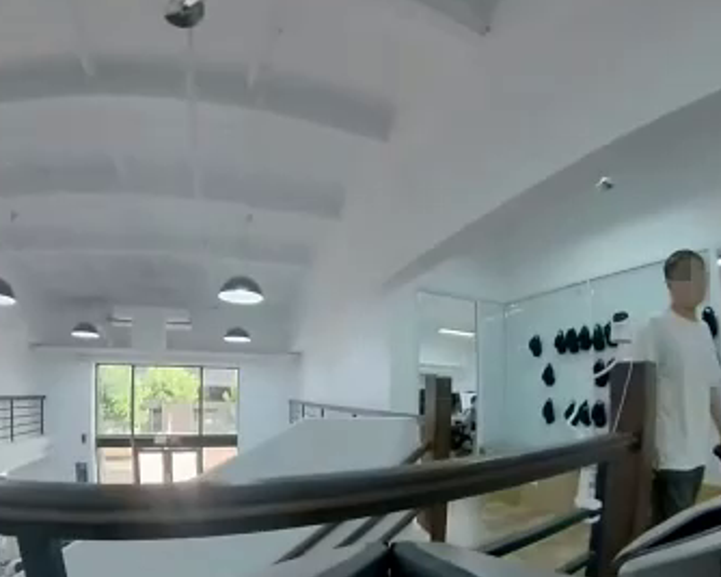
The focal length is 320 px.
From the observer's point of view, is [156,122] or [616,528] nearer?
[616,528]

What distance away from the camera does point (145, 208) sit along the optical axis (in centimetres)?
398.3

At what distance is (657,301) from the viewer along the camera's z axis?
228.2cm

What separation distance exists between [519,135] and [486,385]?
114.44 inches

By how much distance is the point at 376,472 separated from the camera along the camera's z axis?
498mm

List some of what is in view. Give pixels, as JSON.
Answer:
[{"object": "person", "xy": [685, 385]}]

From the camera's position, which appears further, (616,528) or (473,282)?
(473,282)

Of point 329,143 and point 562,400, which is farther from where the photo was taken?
point 329,143

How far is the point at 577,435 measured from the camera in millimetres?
2636

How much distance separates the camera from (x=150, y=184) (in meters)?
3.750

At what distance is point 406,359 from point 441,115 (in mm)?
2215

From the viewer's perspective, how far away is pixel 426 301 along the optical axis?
4001mm

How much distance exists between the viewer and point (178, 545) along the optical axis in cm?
133.9

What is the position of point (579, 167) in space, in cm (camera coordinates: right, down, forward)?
(94.7, -59.2, 130.9)

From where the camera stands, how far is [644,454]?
0.816 m

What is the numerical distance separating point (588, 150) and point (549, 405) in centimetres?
283.3

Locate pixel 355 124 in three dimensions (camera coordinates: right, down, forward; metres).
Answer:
(-0.065, -1.611, 3.213)

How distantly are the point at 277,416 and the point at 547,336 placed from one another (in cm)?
456.1
